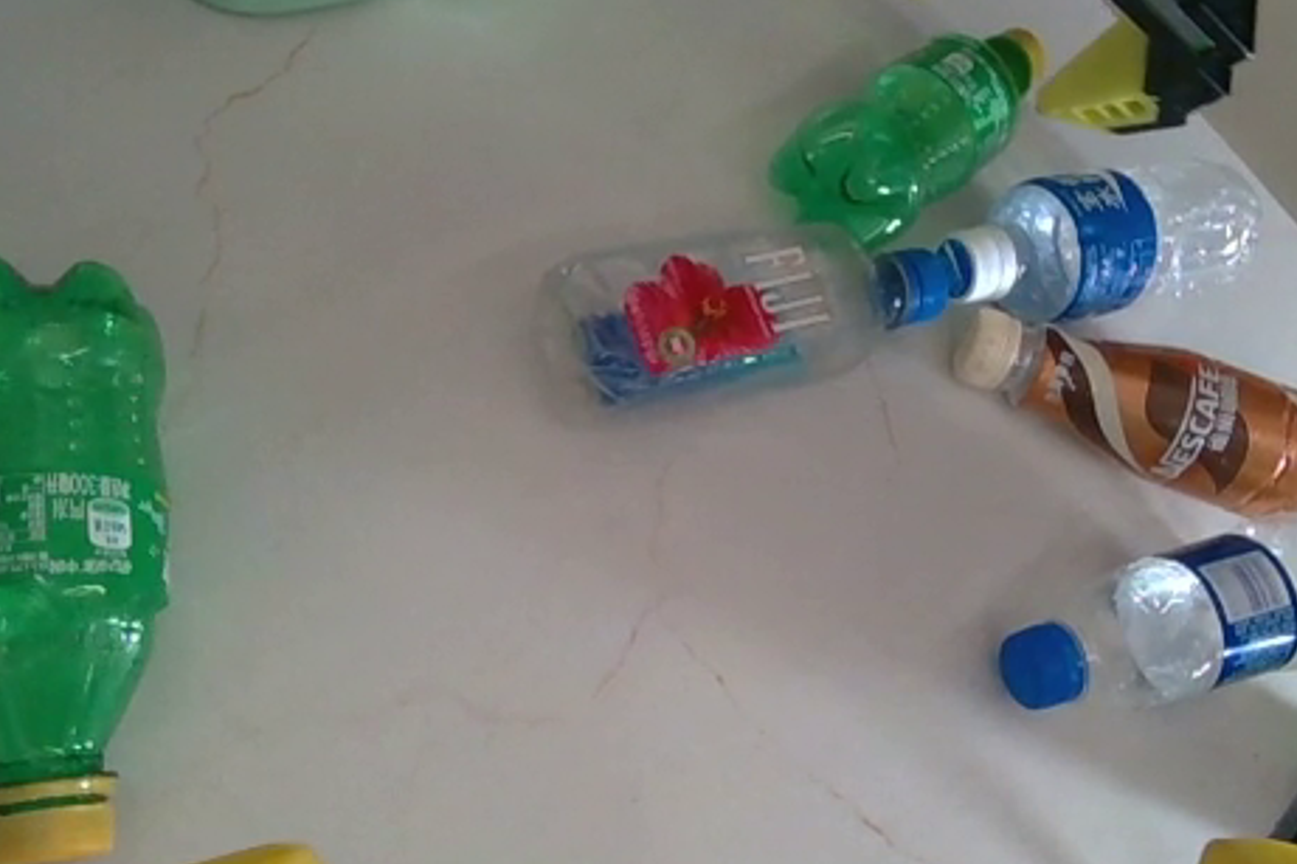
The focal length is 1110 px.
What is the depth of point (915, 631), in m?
0.424
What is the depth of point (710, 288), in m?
0.385
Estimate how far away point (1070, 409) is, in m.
0.460
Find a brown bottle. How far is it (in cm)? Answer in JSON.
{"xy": [1177, 417], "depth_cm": 45.0}
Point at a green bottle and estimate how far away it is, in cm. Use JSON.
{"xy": [32, 533], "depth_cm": 27.3}
